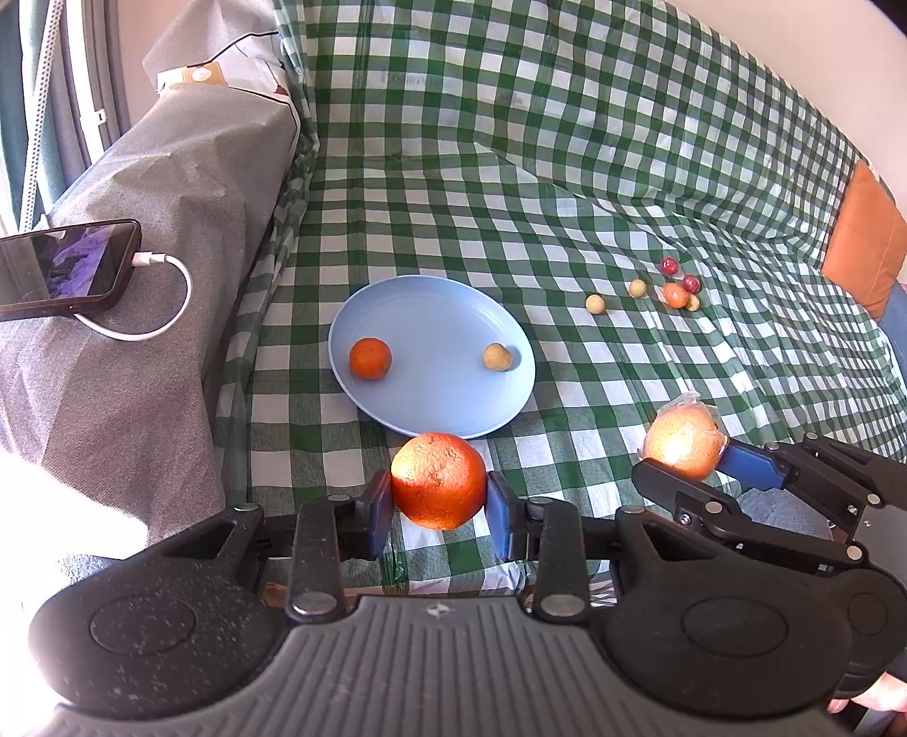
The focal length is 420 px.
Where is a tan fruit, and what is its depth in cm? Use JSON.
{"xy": [497, 358], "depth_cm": 40.6}
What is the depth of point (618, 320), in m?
0.52
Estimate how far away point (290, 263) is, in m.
0.46
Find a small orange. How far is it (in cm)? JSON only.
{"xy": [370, 358], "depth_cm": 36.6}
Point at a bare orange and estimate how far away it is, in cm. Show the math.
Position in the image: (438, 479)
Edges: (438, 433), (438, 530)
Size in the image = 530 − 433 = 97 px
Real size ≈ 3.5 cm
Distance = focal length × real size / size in the image = 420 × 3.5 / 97 = 15.2 cm
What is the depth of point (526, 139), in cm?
63.4
